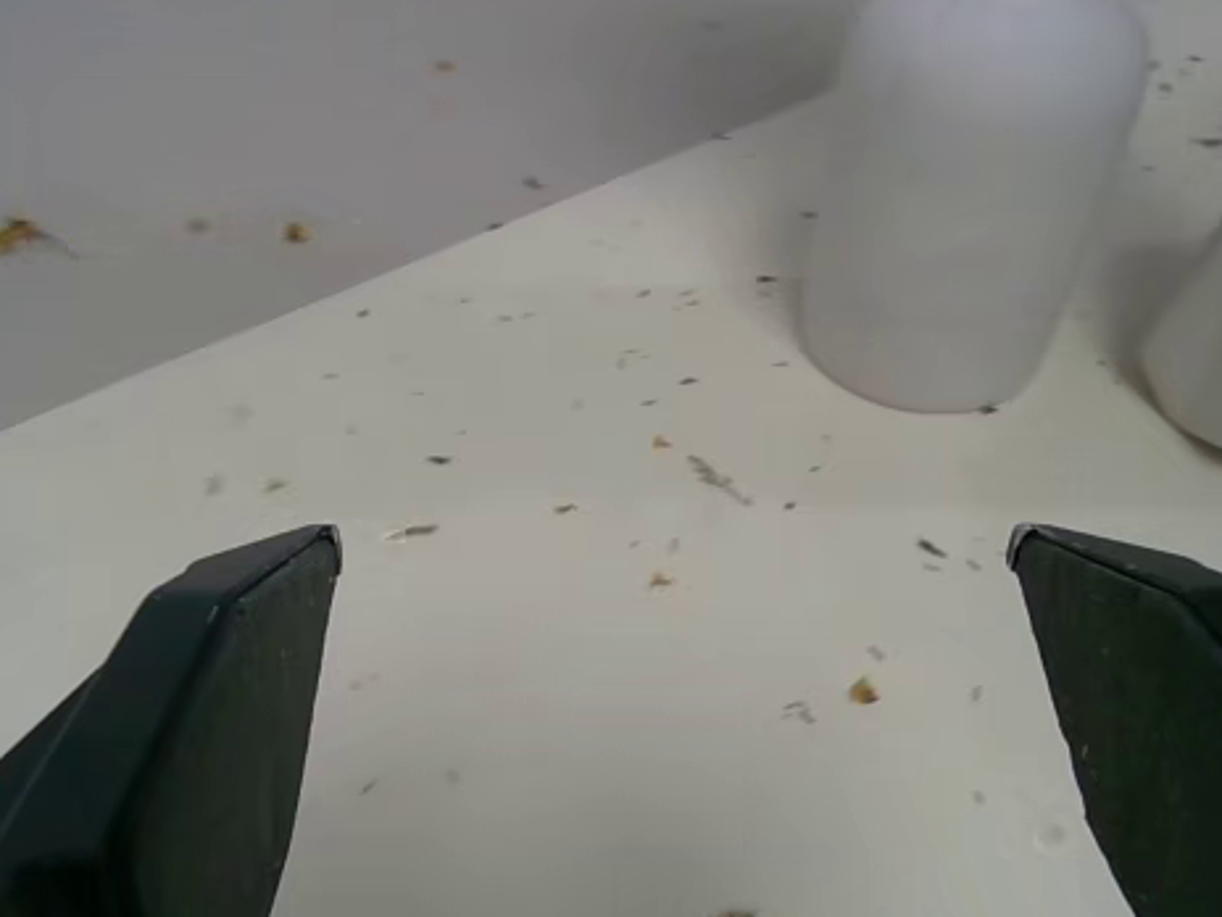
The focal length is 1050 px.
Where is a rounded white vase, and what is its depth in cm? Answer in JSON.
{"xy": [991, 83], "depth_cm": 23.9}
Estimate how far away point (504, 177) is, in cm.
40.3
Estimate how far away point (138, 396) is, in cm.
31.7
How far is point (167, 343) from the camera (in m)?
0.337
